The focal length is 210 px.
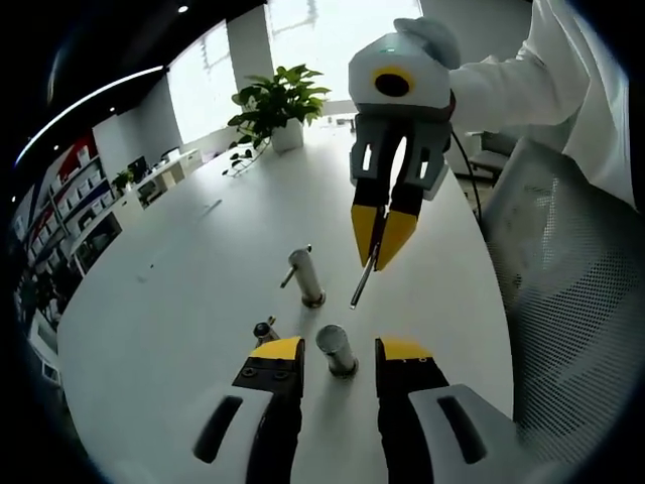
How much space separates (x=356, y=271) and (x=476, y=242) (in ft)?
0.584

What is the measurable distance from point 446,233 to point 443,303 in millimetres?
121

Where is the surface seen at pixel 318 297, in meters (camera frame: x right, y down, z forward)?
(-0.018, 0.054, 0.220)

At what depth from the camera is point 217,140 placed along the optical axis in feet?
9.025

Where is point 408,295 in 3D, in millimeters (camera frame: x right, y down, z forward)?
(77, 53, 214)

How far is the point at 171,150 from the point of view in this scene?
251.9 centimetres

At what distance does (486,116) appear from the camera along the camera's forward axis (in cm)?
152.6

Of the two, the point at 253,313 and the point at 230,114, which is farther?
the point at 230,114

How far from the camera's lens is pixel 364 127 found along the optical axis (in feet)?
0.520

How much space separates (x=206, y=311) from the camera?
0.754ft

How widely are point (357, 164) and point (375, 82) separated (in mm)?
69

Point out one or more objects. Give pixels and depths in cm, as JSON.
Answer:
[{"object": "plant", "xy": [277, 101], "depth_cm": 63.4}]

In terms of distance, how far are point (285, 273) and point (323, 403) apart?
0.165 m

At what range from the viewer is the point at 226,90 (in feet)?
7.171

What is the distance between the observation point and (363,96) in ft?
0.415

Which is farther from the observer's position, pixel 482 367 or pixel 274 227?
pixel 274 227

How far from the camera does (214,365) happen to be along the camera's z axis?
6.78 inches

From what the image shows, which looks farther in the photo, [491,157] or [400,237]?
[491,157]
